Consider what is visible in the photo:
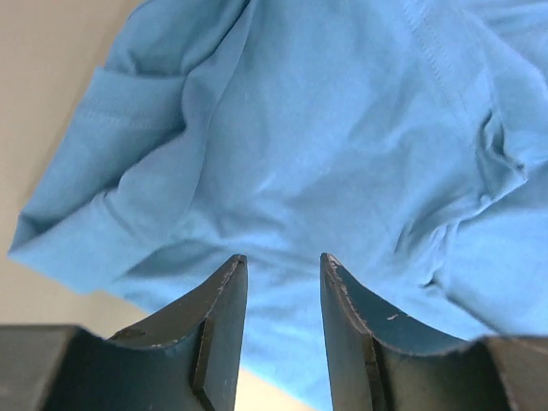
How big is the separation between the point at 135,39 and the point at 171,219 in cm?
8.2

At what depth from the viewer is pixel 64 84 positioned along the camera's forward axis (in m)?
0.187

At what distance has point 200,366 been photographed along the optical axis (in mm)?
69

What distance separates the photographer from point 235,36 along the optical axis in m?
0.174

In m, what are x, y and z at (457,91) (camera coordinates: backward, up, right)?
(-0.194, 0.059, 0.095)

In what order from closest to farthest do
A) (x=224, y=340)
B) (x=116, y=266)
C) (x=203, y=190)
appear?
(x=224, y=340)
(x=116, y=266)
(x=203, y=190)

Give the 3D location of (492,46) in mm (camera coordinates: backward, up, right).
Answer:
(-185, 79, 109)

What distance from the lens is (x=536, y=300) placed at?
247 millimetres

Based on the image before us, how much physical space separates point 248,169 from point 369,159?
68mm

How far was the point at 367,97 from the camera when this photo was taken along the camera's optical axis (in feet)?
0.653

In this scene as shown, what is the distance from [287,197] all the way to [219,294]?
0.382 feet

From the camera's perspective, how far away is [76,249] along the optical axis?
170 millimetres

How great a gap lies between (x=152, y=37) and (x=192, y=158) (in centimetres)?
5.6

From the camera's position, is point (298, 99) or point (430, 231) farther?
point (430, 231)

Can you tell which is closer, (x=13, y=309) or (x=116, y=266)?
(x=116, y=266)

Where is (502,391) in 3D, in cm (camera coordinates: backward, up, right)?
(-3.0, -1.5, 1.9)

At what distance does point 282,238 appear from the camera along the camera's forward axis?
214 mm

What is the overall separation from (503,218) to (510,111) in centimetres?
6.3

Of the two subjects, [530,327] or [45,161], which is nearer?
[45,161]

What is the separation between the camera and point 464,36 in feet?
0.572

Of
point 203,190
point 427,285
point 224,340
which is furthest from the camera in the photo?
point 427,285

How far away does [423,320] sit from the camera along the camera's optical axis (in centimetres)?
23.7

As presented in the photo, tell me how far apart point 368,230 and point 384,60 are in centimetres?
9.3
